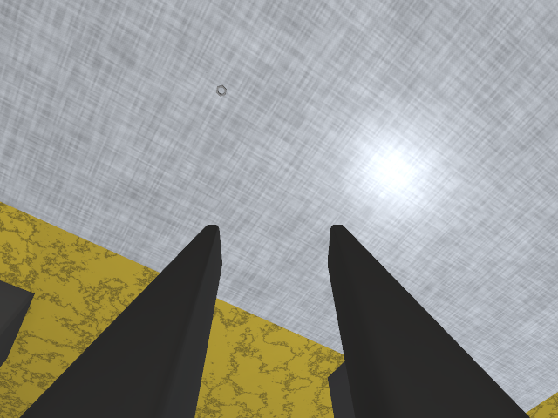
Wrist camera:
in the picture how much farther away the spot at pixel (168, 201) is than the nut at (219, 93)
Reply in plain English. It's 6.2 cm deeper.
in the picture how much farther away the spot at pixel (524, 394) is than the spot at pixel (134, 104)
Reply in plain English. It's 25.5 cm deeper.
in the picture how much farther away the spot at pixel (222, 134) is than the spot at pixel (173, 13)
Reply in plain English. It's 5.7 cm deeper.
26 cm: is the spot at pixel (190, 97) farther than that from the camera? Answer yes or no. Yes.
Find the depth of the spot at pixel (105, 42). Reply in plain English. It's 35.1 cm away.
